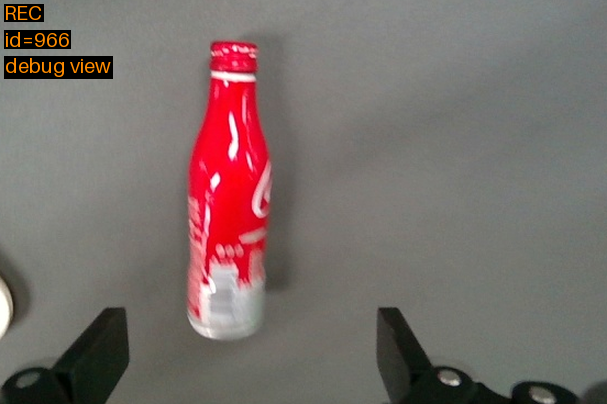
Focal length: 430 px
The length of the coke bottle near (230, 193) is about 18 cm.
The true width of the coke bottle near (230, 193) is 5 cm.
